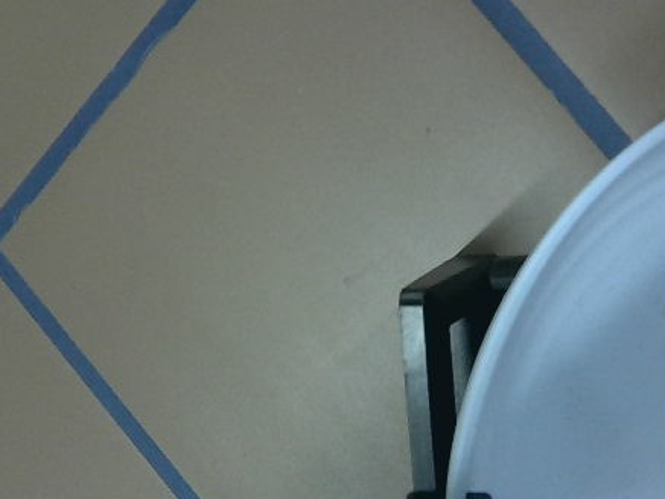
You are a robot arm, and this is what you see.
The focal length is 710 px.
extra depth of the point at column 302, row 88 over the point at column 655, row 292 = 9.5 cm
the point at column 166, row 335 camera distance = 31.7 cm
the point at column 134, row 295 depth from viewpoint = 32.0 cm
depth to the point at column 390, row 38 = 26.3 cm
